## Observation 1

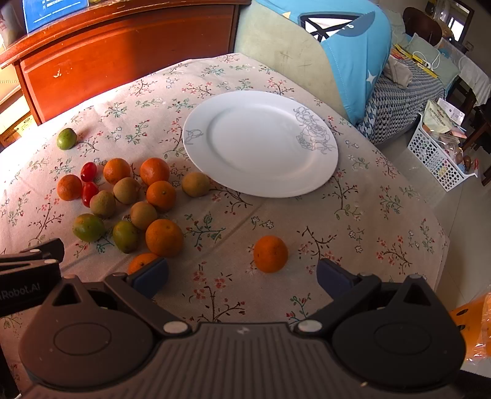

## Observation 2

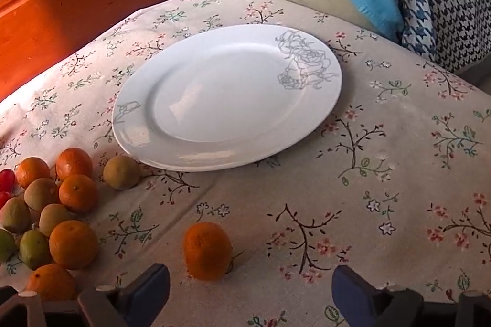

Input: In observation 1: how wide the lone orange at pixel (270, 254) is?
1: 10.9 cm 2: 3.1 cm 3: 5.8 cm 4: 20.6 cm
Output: 2
